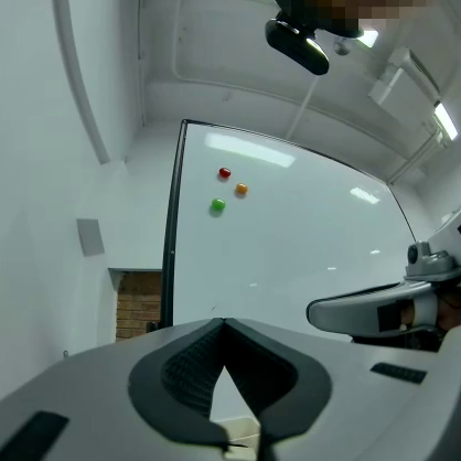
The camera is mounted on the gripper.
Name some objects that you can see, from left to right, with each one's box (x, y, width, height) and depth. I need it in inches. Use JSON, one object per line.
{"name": "whiteboard", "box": [163, 121, 252, 216], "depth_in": 13.8}
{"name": "ceiling light", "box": [205, 133, 91, 35], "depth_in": 17.9}

